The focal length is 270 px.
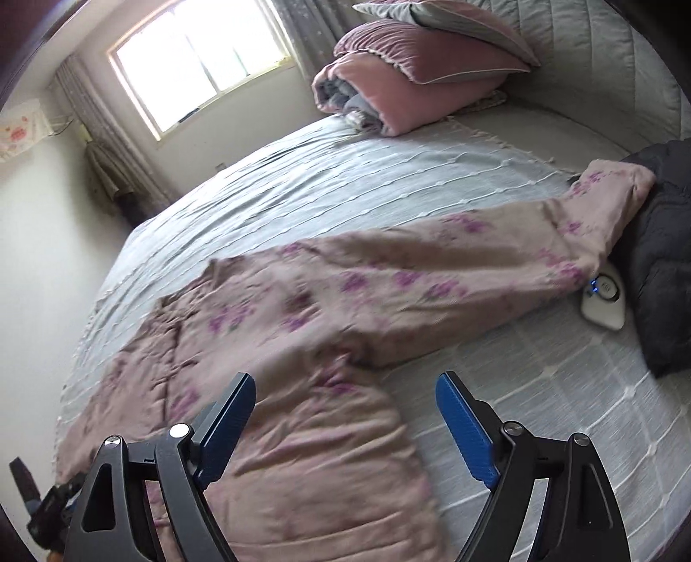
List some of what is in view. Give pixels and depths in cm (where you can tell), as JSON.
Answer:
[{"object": "bed", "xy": [302, 181], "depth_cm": 62.2}, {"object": "garment", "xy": [302, 311], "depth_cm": 28.9}, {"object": "dark jacket", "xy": [660, 259]}]

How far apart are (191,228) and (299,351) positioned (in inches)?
29.26

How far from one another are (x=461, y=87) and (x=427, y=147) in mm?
286

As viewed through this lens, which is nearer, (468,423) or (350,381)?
(468,423)

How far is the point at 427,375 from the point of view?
0.750 feet

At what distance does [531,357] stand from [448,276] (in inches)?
4.49

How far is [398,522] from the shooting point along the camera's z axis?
133 mm

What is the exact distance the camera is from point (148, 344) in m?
0.375

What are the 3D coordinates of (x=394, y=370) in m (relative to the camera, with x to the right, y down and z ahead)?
(0.045, 0.063, 0.243)

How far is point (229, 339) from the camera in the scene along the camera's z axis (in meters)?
0.318

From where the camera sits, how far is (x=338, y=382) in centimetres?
21.7

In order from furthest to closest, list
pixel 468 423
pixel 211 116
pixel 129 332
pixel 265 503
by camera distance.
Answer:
pixel 211 116
pixel 129 332
pixel 265 503
pixel 468 423

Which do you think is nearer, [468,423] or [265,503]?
[468,423]

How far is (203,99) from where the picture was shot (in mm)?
1570

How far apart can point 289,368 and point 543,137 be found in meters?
0.692

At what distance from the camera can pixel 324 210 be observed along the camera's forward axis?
483 mm

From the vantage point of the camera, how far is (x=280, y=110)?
5.807ft

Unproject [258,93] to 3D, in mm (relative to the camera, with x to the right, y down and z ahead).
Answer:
(-741, -1756, 1620)
